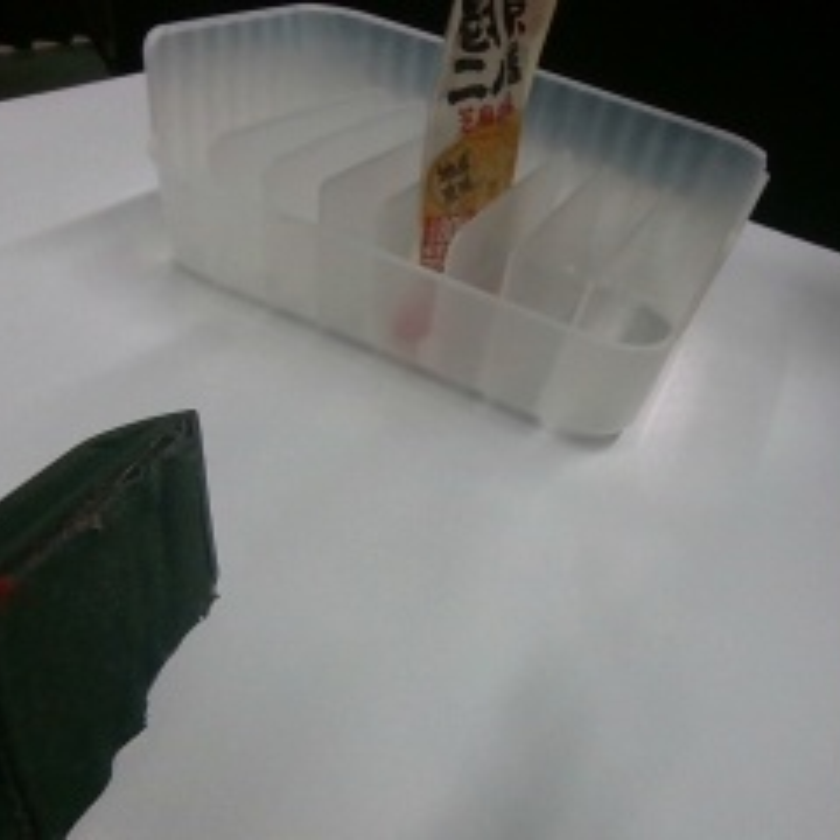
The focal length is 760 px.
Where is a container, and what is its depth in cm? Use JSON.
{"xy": [288, 85], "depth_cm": 36.7}
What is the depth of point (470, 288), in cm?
26.8
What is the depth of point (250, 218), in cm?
29.0
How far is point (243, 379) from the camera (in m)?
0.284
